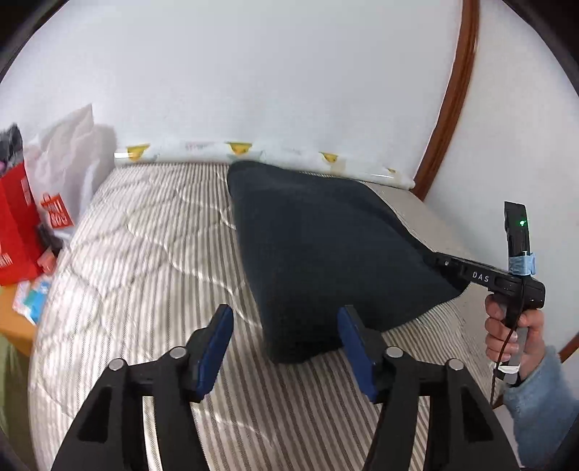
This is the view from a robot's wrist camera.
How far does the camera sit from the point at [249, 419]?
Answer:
140mm.
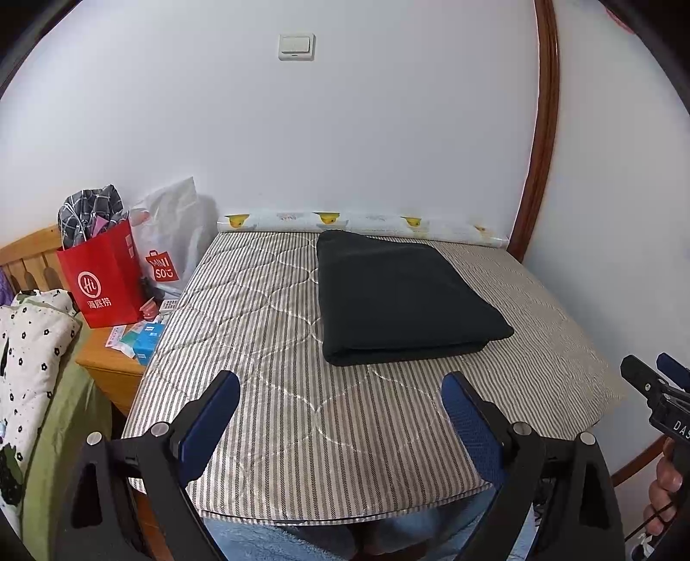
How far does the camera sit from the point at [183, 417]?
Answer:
73mm.
